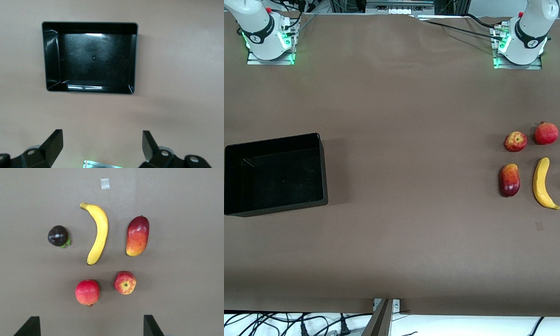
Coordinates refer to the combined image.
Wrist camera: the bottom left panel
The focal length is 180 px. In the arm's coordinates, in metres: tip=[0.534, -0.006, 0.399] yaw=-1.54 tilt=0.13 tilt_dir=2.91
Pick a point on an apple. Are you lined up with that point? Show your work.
Apple: pixel (125, 281)
Going straight down, the gripper lands at: (105, 245)
Error right in the picture ≈ 0.061 m
Error up in the picture ≈ -0.103 m
Picture right, in the arm's axes = (cos(yaw), sin(yaw)) = (cos(-1.54), sin(-1.54)) = (0.031, -1.000)
Picture up, in the arm's axes = (-sin(yaw), cos(yaw)) = (1.000, 0.031)
Move = error right × picture right + error up × picture up = 0.061 × (0.031, -1.000) + (-0.103) × (1.000, 0.031) = (-0.101, -0.064) m
Goal = tip + move = (0.534, -0.006) + (-0.101, -0.064) = (0.433, -0.070) m
Length of the move = √((-0.101)² + (-0.064)²) = 0.120 m
Lined up (within 0.02 m)? 0.120 ≥ 0.02, so no
